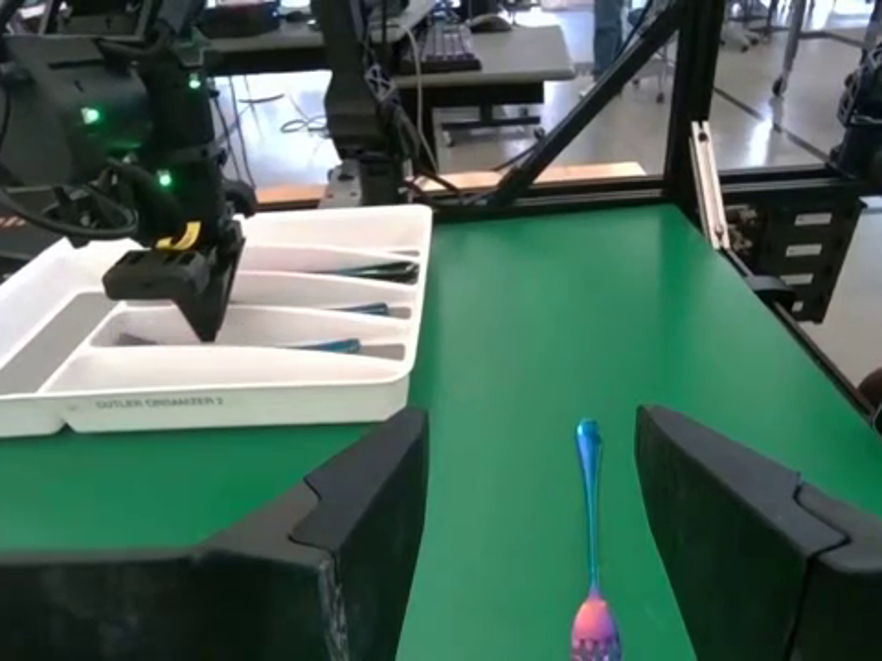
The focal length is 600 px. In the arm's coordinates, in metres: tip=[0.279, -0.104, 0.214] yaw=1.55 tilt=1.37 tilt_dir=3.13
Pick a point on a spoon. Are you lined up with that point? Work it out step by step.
Spoon: pixel (590, 549)
Spot straight below the gripper: below the picture
Error right in the picture ≈ 0.042 m
Error up in the picture ≈ 0.145 m
Picture right, in the arm's axes = (cos(yaw), sin(yaw)) = (cos(1.55), sin(1.55)) = (0.021, 1.000)
Picture up, in the arm's axes = (-sin(yaw), cos(yaw)) = (-1.000, 0.021)
Move = error right × picture right + error up × picture up = 0.042 × (0.021, 1.000) + 0.145 × (-1.000, 0.021) = (-0.144, 0.045) m
Goal = tip + move = (0.279, -0.104) + (-0.144, 0.045) = (0.135, -0.059) m
Distance to move = √((-0.144)² + 0.045²) = 0.151 m
Lined up (within 0.02 m)? 0.151 ≥ 0.02, so no
